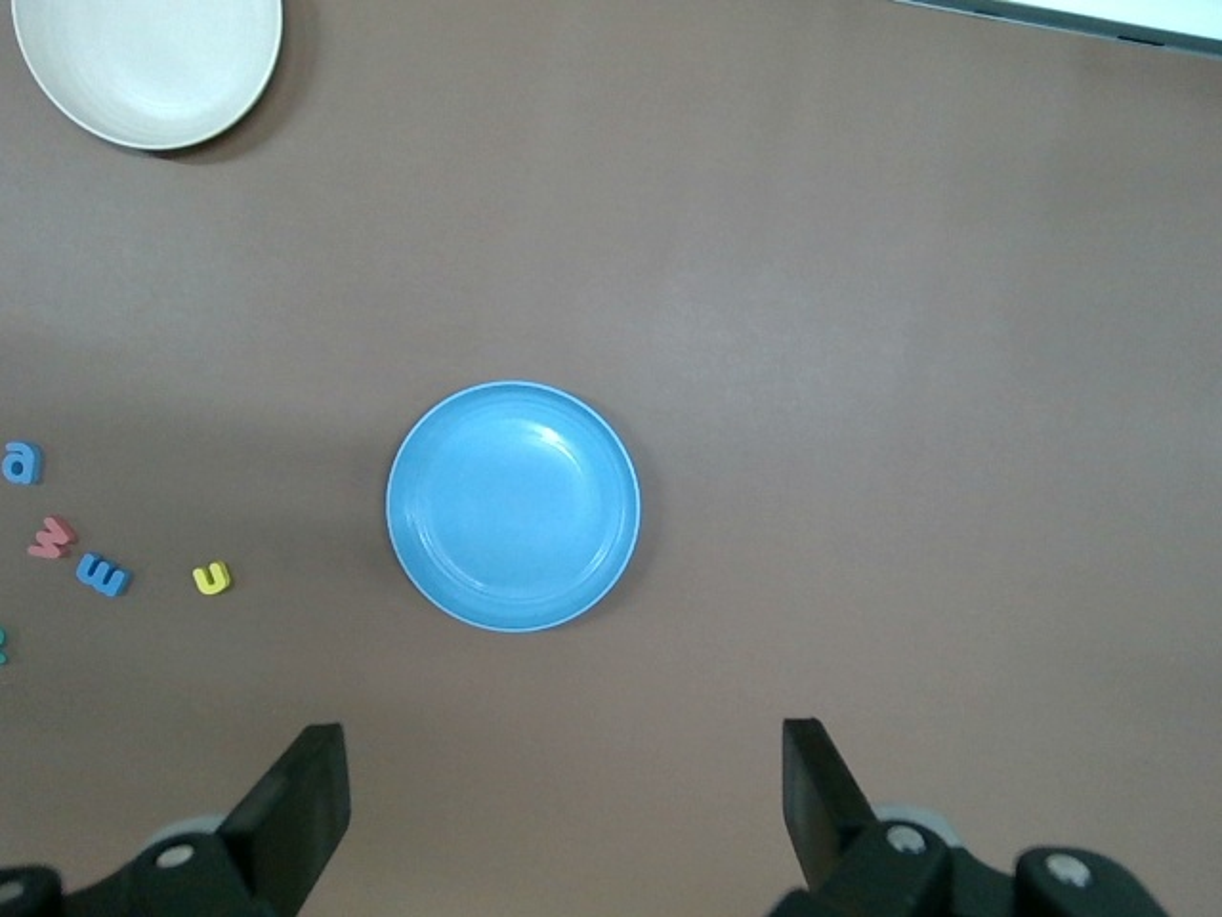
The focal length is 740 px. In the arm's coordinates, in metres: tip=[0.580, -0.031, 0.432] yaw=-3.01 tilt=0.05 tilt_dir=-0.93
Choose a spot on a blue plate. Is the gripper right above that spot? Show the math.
Blue plate: at (512, 505)
Spot straight below the gripper: (608, 495)
Gap right in the picture ≈ -0.077 m
Gap up in the picture ≈ -0.008 m
Picture right, in the arm's axes = (cos(yaw), sin(yaw)) = (cos(-3.01), sin(-3.01)) = (-0.991, -0.131)
Picture up, in the arm's axes = (-sin(yaw), cos(yaw)) = (0.131, -0.991)
Move = gap right × picture right + gap up × picture up = -0.077 × (-0.991, -0.131) + (-0.008) × (0.131, -0.991) = (0.075, 0.018) m
Goal = tip + move = (0.580, -0.031) + (0.075, 0.018) = (0.655, -0.013) m
Distance to move = √(0.075² + 0.018²) = 0.077 m
Lined up (within 0.02 m)? 0.077 ≥ 0.02, so no
